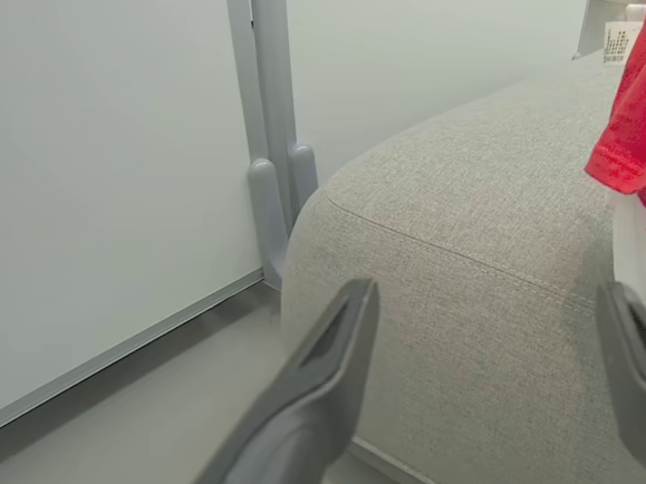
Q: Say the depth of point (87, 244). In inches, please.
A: Depth: 25.3 inches.
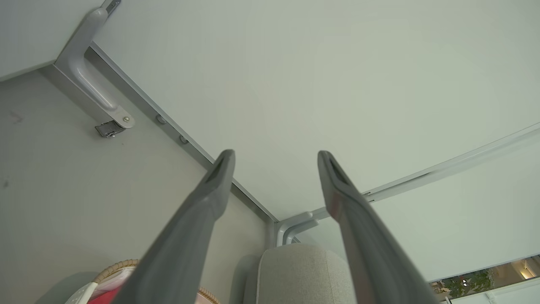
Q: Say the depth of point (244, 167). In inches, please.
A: Depth: 30.3 inches.
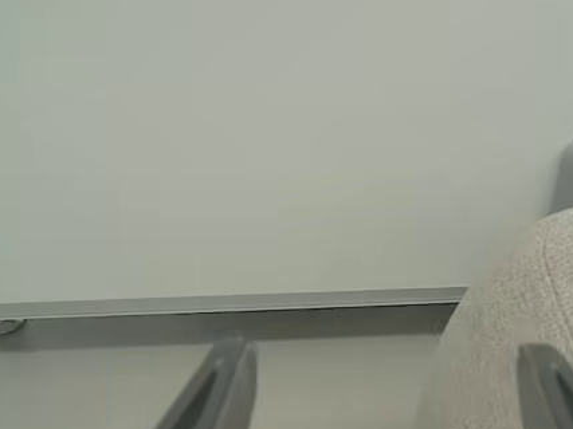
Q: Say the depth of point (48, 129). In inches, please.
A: Depth: 21.6 inches.
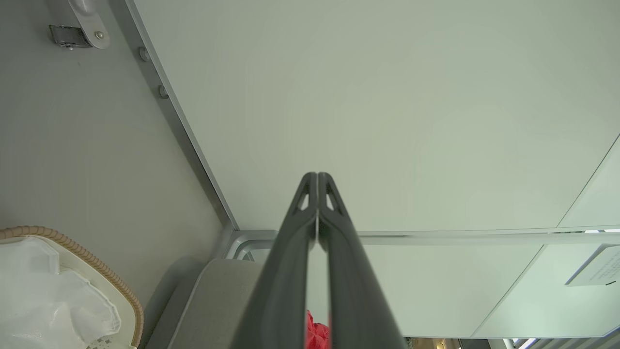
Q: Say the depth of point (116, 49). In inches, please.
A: Depth: 20.4 inches.
